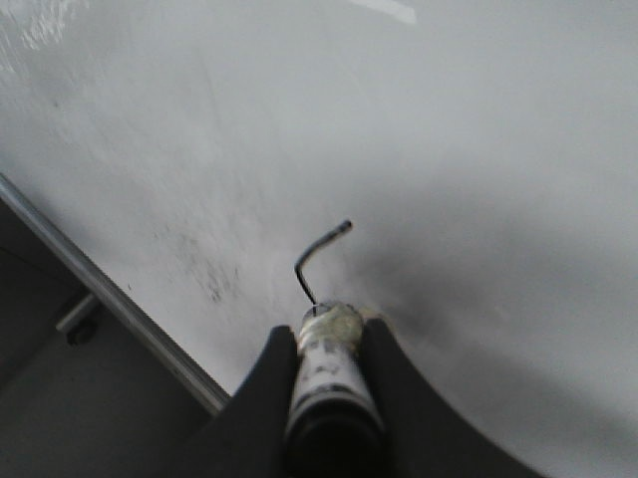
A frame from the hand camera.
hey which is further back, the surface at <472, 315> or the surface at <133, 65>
Depth comparison of the surface at <472, 315> and the surface at <133, 65>: the farther is the surface at <133, 65>.
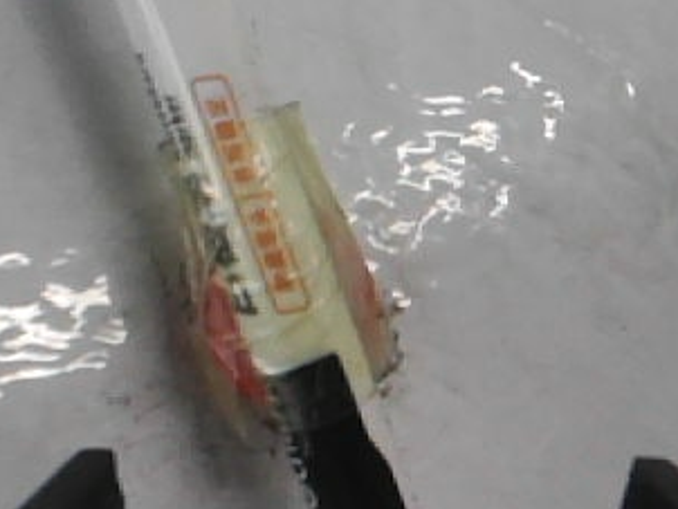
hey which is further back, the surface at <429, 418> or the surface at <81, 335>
Depth comparison of the surface at <429, 418> and the surface at <81, 335>: the farther is the surface at <429, 418>.
